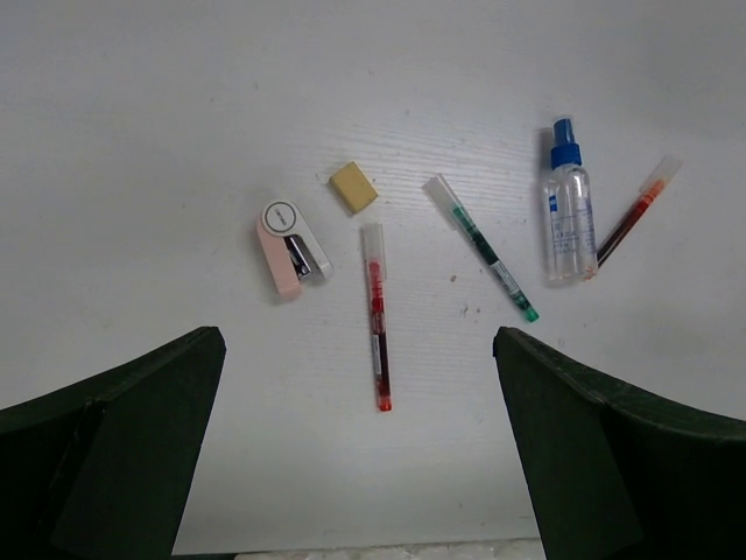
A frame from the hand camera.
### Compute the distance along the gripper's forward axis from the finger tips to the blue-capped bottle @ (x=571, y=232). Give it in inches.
6.9in

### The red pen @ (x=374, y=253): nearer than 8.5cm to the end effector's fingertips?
No

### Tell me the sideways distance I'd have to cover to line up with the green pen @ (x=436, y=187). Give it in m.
Right: 0.054m

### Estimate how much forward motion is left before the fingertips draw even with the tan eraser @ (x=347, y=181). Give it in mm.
189mm

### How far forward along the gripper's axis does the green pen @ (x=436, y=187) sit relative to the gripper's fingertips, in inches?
8.0in

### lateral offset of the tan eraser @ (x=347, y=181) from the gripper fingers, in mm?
Left: 14mm

